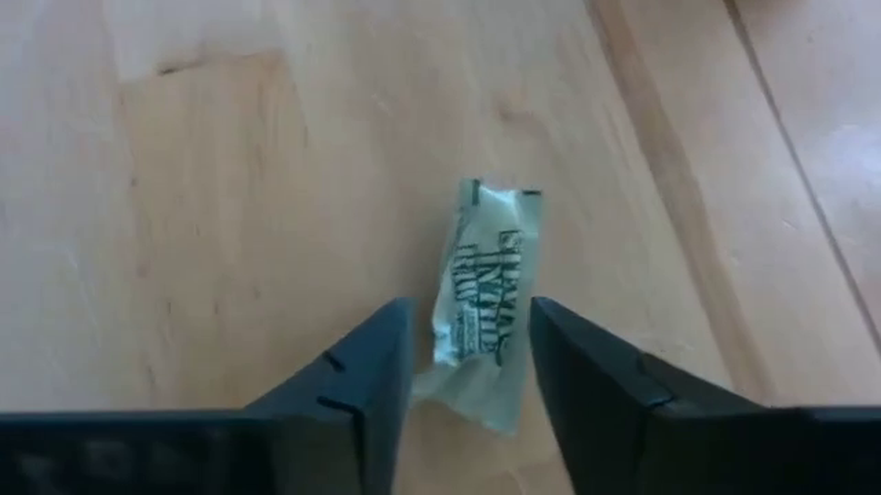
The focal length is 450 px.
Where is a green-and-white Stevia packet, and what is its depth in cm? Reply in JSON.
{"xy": [475, 377], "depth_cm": 10.5}
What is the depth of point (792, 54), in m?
0.134
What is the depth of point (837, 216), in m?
0.126
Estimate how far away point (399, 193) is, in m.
0.116
